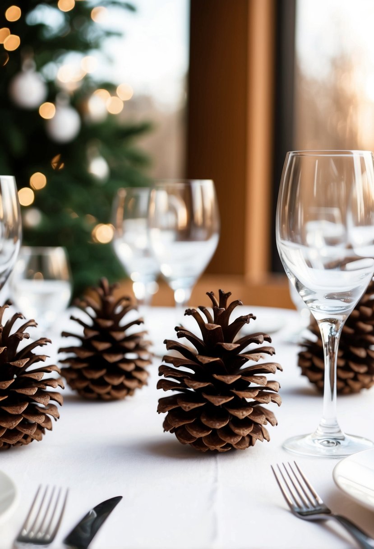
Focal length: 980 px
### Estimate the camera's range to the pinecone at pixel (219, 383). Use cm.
67.7 cm

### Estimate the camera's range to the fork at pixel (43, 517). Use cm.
56.7 cm

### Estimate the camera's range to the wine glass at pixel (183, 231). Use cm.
102.7 cm

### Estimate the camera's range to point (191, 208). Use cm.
102.9 cm

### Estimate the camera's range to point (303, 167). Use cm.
68.0 cm

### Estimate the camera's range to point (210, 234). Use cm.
103.7 cm

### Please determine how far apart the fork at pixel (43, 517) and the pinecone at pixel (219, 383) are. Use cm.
16.5 cm

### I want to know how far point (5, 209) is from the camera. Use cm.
75.1 cm

